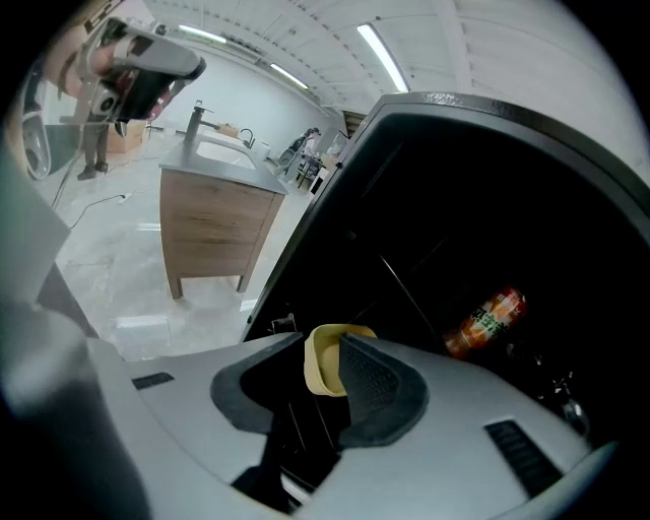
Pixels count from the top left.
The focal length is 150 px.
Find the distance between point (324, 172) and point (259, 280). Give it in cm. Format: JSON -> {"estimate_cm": 312.6}
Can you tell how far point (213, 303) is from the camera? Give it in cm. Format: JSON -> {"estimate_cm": 82.0}
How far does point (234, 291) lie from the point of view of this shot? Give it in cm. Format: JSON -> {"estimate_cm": 96.3}
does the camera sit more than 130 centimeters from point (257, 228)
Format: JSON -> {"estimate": false}
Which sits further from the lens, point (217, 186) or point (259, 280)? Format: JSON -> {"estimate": "point (259, 280)"}
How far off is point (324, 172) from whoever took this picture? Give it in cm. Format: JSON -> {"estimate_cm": 331.9}
